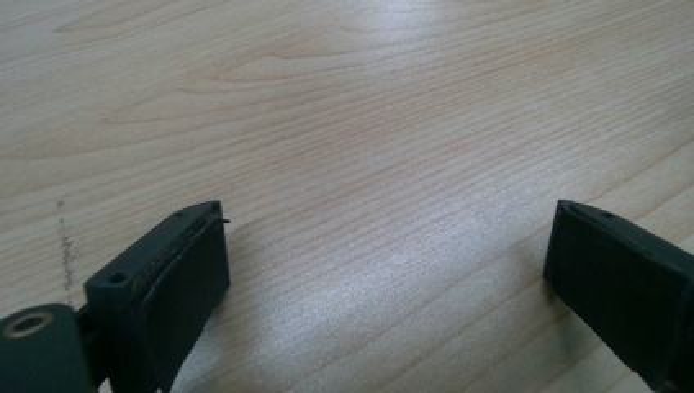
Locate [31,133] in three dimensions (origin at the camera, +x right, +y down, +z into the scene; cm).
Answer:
(-10.8, -2.2, 12.1)

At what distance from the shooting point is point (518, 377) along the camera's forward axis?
87 mm

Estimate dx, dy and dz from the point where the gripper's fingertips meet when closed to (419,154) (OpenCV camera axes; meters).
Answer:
(0.014, -0.021, 0.001)

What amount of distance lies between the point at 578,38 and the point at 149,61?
0.539ft

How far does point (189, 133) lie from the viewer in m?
0.12

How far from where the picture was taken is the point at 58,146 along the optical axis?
11.8 centimetres

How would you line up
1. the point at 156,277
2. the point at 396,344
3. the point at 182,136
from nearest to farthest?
the point at 156,277 < the point at 396,344 < the point at 182,136

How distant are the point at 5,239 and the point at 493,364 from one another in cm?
14.2

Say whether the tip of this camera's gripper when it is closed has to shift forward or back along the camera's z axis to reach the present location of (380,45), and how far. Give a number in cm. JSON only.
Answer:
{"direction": "forward", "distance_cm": 2.2}

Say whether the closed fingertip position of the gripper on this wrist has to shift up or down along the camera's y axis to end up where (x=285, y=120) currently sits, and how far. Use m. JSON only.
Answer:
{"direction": "up", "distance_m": 0.034}

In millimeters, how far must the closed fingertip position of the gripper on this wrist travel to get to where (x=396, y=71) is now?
57

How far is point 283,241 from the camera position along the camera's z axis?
10.3 cm

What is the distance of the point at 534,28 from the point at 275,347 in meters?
0.15

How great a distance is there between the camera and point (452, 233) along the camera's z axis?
4.06 inches

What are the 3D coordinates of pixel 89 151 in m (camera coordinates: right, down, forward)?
(-0.086, -0.015, 0.117)

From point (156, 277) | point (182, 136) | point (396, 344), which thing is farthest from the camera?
point (182, 136)

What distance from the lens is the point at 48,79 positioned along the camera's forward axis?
0.13 meters

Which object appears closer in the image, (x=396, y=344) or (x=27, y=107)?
(x=396, y=344)

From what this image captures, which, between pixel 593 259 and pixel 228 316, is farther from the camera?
pixel 228 316

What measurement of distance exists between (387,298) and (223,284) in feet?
0.14

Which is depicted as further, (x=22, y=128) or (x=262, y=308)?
(x=22, y=128)

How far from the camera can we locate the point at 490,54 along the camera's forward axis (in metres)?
0.13

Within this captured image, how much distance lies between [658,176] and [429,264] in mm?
79

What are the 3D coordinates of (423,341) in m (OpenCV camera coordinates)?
(0.019, 0.037, 0.091)

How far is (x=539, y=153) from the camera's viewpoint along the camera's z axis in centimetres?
11.4

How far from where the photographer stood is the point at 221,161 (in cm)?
11.5

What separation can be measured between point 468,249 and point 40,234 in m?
0.13
